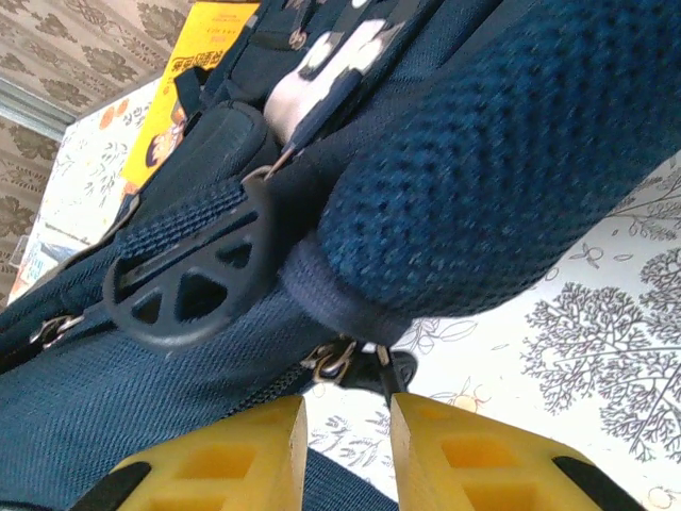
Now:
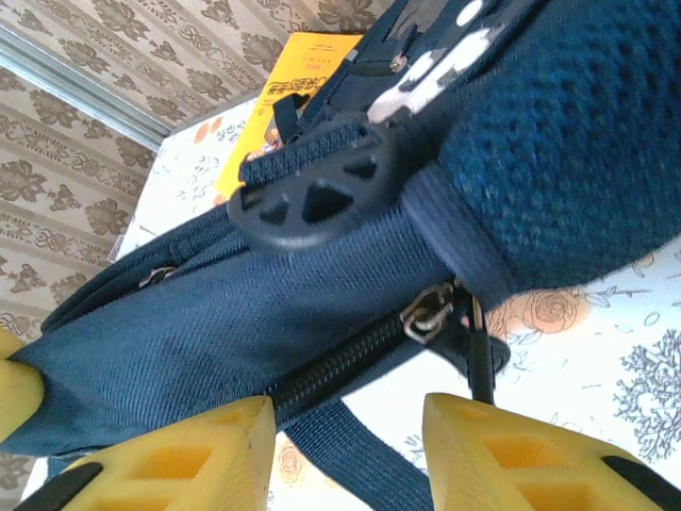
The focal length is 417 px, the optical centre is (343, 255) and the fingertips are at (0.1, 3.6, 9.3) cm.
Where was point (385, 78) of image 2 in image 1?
[285, 54]
